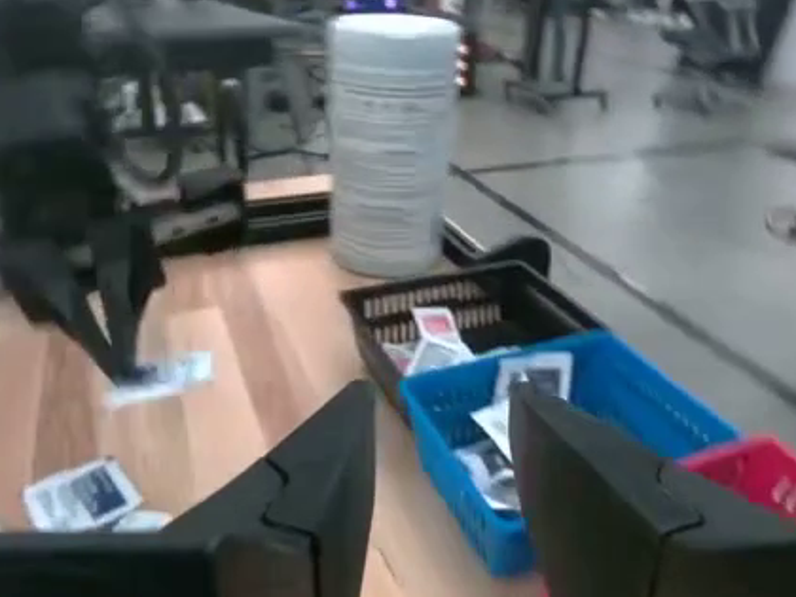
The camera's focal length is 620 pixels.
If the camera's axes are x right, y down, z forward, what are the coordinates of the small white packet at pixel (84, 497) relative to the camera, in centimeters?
(-16.6, 10.9, 33.7)
